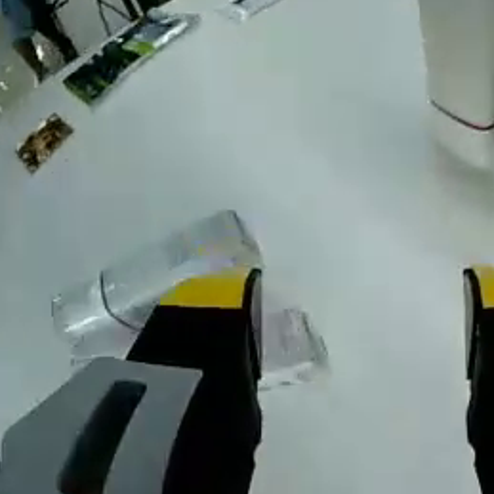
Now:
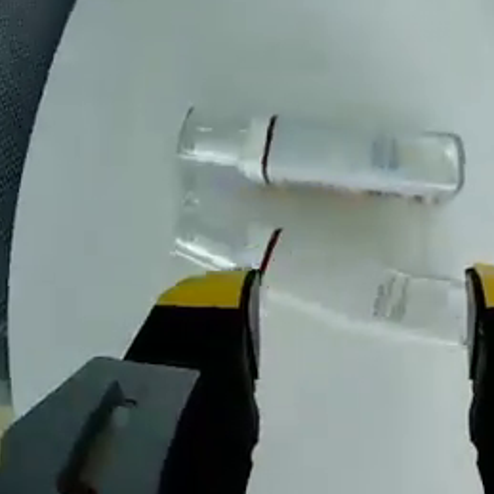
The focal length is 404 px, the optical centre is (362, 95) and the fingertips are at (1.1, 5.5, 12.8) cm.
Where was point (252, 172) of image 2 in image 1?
[106, 317]
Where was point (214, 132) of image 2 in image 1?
[69, 301]
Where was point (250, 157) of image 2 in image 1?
[98, 304]
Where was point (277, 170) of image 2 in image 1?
[123, 305]
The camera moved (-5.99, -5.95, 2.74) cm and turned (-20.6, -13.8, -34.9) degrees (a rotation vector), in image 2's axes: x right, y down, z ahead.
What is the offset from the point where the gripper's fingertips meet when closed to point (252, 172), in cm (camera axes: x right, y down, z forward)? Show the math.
Same point in image 1: (106, 317)
Lens distortion: large, but it has little effect on this depth
Corrected for the turn = (106, 317) rotated by (20.6, 13.8, 34.9) degrees = (207, 22)
Shift in y = 22 - 172 = -150 px
Pixels from centre = 22 - 95 = -73 px
Depth = (focal length * move down - pixels from centre * move ahead) / shift = (404 * (-5.95) - (-73) * 2.74) / (-150) = (-2403.8 - (-200.02)) / (-150) = -2203.78 / (-150) = 14.7 cm
Right of the camera = (x - centre x) * depth / focal length = (252 - 362) * 14.7 / 404 = -4.0 cm
Down from the camera = (y - centre y) * depth / focal length = (172 - 95) * 14.7 / 404 = 2.8 cm
From the fingertips = (right, down, depth) - fingertips = (-4.0, 2.8, 14.7) - (1.1, 5.5, 12.8) = (-5.1, -2.7, 1.9) cm
If I closed now, would that point be between the fingertips? no
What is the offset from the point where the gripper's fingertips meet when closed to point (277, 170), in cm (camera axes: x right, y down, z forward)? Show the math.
Same point in image 1: (123, 305)
Lens distortion: large, but it has little effect on this depth
Corrected for the turn = (123, 305) rotated by (20.6, 13.8, 34.9) degrees = (221, 22)
Shift in y = 22 - 170 = -148 px
Pixels from centre = 22 - 95 = -73 px
Depth = (focal length * move down - pixels from centre * move ahead) / shift = (404 * (-5.95) - (-73) * 2.74) / (-148) = (-2403.8 - (-200.02)) / (-148) = -2203.78 / (-148) = 14.9 cm
Right of the camera = (x - centre x) * depth / focal length = (277 - 362) * 14.9 / 404 = -3.1 cm
Down from the camera = (y - centre y) * depth / focal length = (170 - 95) * 14.9 / 404 = 2.8 cm
From the fingertips = (right, down, depth) - fingertips = (-3.1, 2.8, 14.9) - (1.1, 5.5, 12.8) = (-4.2, -2.7, 2.1) cm
If I closed now, would that point be between the fingertips? no
